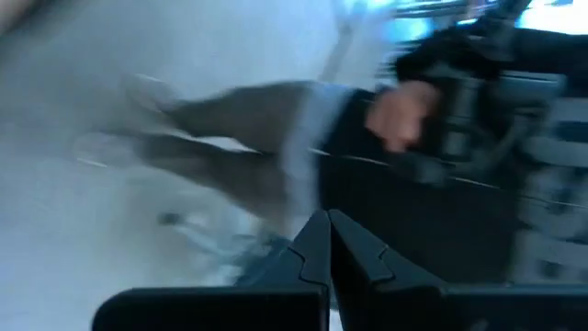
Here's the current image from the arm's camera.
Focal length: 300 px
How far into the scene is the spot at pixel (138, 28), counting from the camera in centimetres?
96.3 cm
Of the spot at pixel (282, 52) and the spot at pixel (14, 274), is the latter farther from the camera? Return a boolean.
false
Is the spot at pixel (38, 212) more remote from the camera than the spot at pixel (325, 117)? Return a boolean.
true
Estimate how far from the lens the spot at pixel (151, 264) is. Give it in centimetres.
112.2 cm
